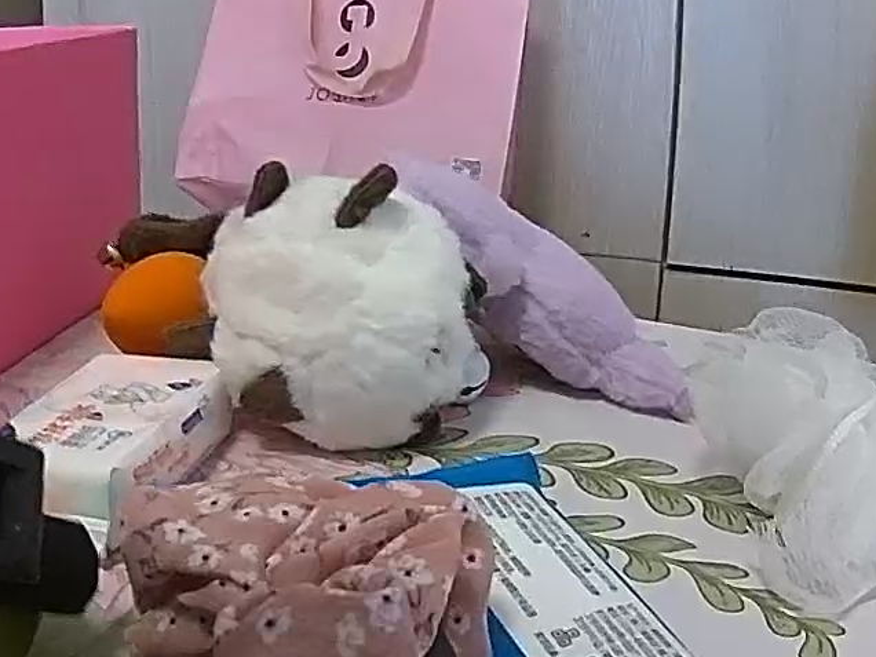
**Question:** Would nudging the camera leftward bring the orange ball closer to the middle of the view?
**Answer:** yes

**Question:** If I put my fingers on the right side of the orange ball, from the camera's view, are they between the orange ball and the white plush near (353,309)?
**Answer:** yes

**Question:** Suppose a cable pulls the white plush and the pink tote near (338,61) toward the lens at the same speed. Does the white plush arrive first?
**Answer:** yes

